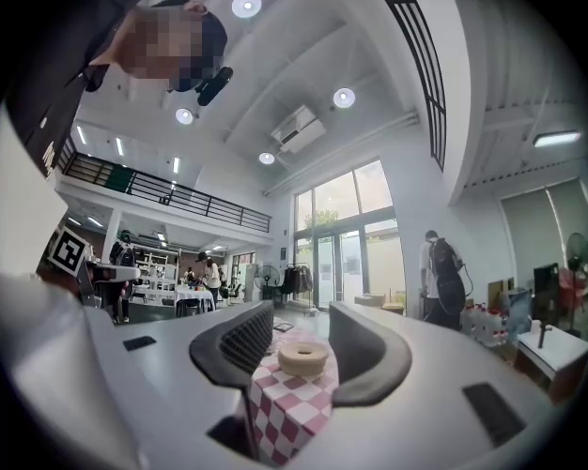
closer: point (312, 362) or point (279, 266): point (312, 362)
closer: point (247, 214) or point (194, 203): point (194, 203)
range to point (251, 232) (feet): 17.1
